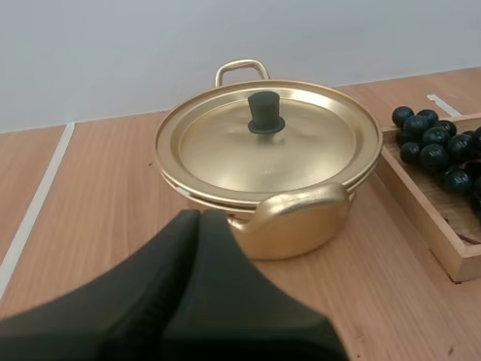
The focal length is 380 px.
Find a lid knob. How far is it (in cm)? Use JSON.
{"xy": [266, 113], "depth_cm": 27.2}
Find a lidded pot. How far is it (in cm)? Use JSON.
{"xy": [259, 155], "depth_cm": 26.0}
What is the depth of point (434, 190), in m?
0.311
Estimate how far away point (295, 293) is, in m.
0.252
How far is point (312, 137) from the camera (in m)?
0.275
